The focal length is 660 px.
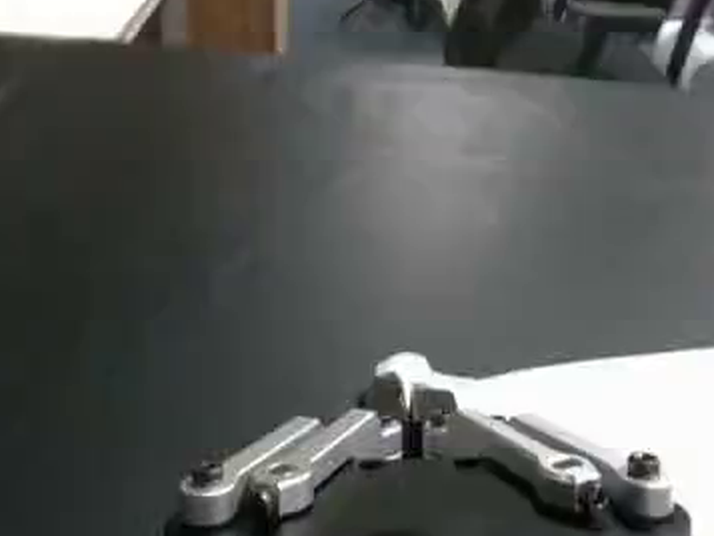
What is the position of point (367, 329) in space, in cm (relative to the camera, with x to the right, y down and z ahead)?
(0.4, 2.5, 27.4)

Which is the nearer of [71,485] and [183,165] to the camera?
[71,485]

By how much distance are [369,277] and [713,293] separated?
0.168 meters

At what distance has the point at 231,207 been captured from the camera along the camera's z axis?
337 mm

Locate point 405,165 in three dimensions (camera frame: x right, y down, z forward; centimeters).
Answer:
(2.9, -6.1, 38.9)

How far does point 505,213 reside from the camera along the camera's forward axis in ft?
1.174

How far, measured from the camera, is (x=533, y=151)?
41.9cm

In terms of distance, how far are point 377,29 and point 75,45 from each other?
117.78 inches

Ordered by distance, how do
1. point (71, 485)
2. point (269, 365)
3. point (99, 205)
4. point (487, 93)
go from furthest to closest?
point (487, 93)
point (99, 205)
point (269, 365)
point (71, 485)

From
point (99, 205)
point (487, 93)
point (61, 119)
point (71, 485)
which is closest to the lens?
point (71, 485)

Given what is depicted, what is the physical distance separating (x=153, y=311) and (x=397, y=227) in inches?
5.02

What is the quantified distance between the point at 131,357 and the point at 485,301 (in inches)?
5.91

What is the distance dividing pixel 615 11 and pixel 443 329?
53.29 inches

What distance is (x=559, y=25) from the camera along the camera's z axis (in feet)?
4.721

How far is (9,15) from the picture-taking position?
55.9cm

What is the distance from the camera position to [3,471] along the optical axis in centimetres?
20.9

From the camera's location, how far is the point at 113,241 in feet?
1.002

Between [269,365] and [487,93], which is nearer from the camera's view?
[269,365]

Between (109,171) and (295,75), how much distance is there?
0.178 metres

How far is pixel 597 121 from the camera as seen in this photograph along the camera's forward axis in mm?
465

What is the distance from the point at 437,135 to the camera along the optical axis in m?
0.424

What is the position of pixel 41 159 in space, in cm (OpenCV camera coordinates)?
(-17.0, -5.9, 35.6)

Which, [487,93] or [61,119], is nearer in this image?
[61,119]
